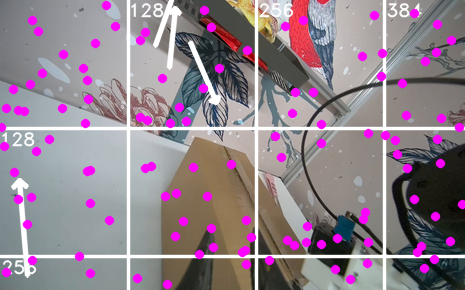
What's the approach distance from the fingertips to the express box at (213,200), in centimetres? About 9.5 centimeters
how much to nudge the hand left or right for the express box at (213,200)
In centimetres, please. 2.1 centimeters to the left
